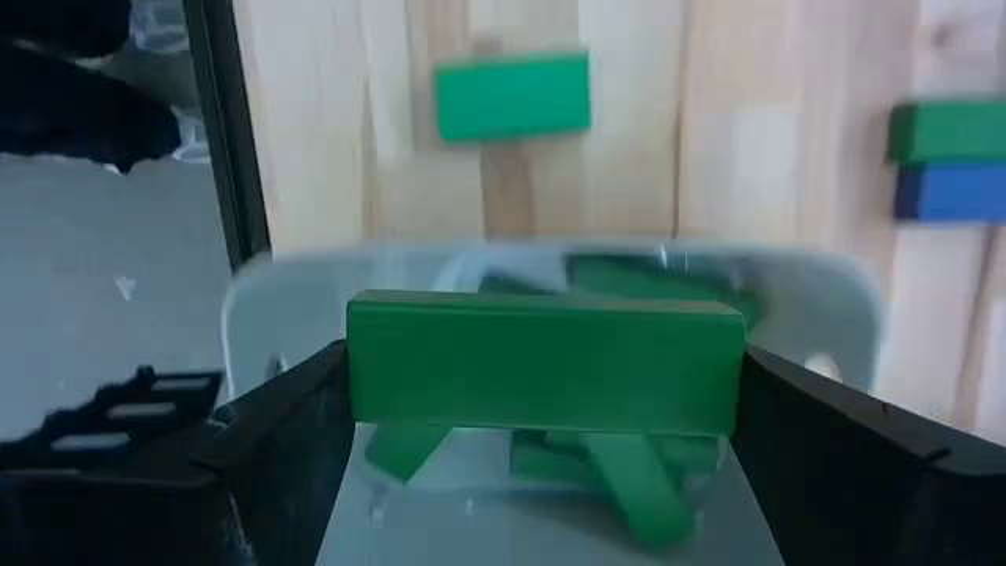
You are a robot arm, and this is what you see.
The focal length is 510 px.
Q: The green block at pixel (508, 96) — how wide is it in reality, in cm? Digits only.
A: 2.9
